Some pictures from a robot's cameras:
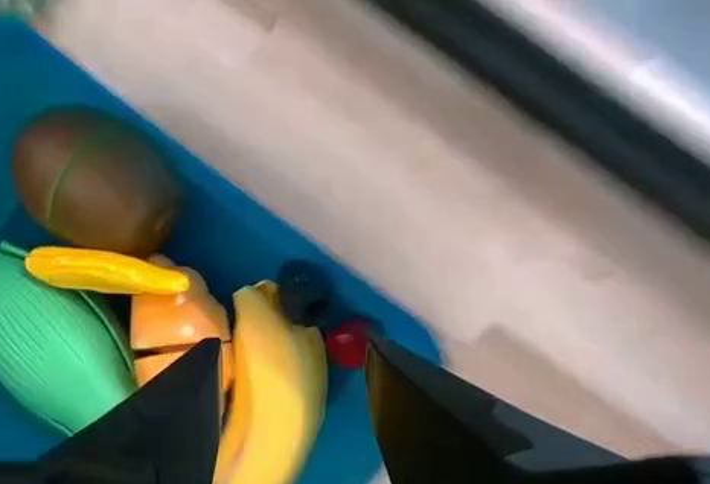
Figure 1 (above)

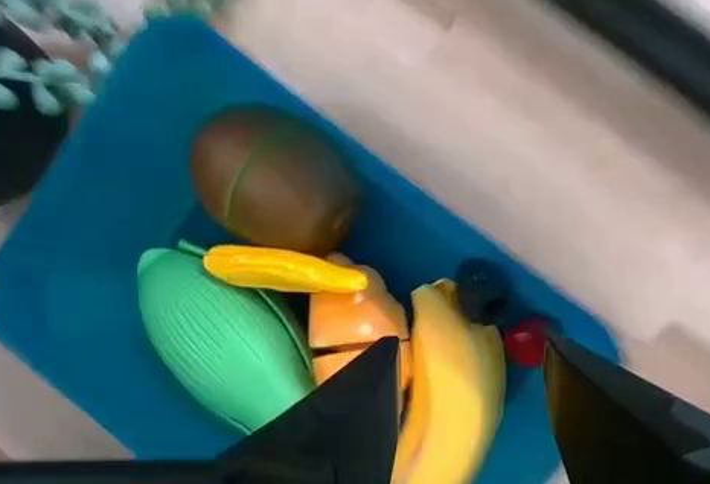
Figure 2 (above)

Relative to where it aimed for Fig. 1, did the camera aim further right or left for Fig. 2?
Left
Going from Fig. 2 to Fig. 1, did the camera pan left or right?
Right
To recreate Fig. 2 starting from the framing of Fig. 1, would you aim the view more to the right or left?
Left
